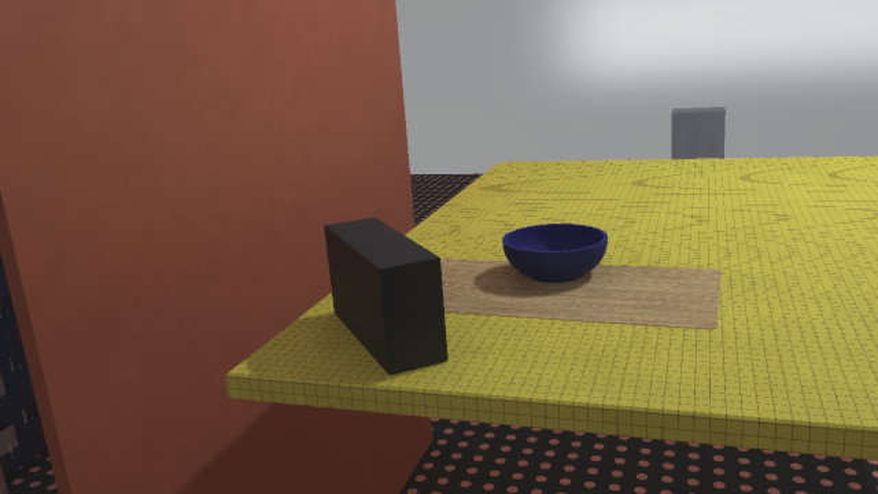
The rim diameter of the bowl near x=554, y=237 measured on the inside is 0.126 m.
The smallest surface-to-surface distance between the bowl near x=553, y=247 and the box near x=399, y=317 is 0.163 m.
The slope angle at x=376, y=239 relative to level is 0 degrees.
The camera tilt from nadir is 74 degrees.
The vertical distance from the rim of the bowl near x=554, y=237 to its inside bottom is 0.042 m.
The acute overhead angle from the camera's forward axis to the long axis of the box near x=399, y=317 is 22 degrees.
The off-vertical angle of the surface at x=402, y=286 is 0 degrees.
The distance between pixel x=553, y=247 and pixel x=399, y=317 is 0.377 m.
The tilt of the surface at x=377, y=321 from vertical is 0 degrees.
